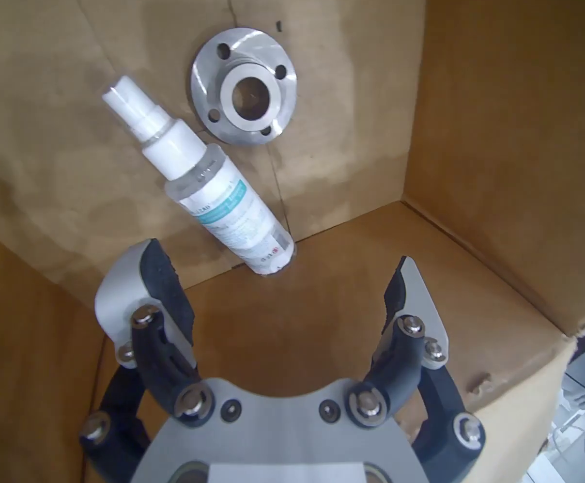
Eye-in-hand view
Input: How far back from the lens is pixel x=475, y=431 in mm? No need to be exact.
Output: 61 mm from the camera.
Input: Report the depth value at the round steel flange at pixel x=243, y=87. Give it in mm. No need to be exact.
Output: The camera is 129 mm from the round steel flange at pixel x=243, y=87.
Input: please estimate depth for pixel x=423, y=309
Give it in mm. No need to be exact.
Output: Looks like 93 mm.
Input: How much distance lies between pixel x=475, y=431 and the round steel flange at pixel x=243, y=87, point to point in mm? No need to be exact.
Output: Around 175 mm.
